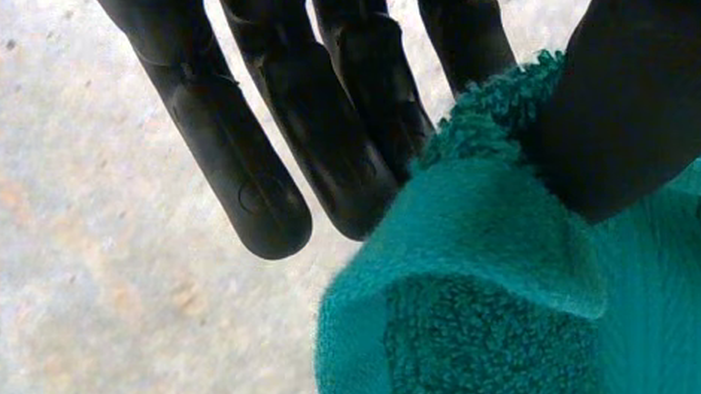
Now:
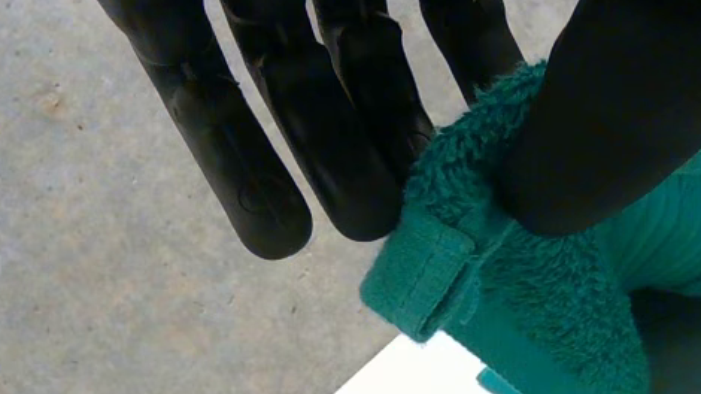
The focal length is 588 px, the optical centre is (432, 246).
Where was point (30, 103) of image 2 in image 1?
[167, 299]
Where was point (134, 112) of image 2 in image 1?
[250, 315]
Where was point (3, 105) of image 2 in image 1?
[145, 298]
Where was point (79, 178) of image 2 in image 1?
[192, 368]
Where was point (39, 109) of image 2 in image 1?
[173, 304]
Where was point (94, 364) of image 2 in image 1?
out of view
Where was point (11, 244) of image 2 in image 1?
out of view
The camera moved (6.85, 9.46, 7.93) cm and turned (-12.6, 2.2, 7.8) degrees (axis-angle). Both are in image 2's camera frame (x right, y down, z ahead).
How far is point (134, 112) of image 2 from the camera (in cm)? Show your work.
Same point in image 1: (250, 315)
Lens distortion: small
Without the rotation = (250, 315) rotated by (12.6, -2.2, -7.8) degrees = (228, 211)
Parallax in y = 211 - 112 = 99 px
Pixels from centre = 211 - 246 = -35 px
Depth = (focal length * move down - pixels from centre * move ahead) / parallax = (588 * 9.46 - (-35) * 7.93) / 99 = (5562.48 - (-277.55)) / 99 = 5840.03 / 99 = 59.0 cm
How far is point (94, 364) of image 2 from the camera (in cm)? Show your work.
Same point in image 1: out of view, so can't triangulate
Depth by eye ~ 57.9 cm
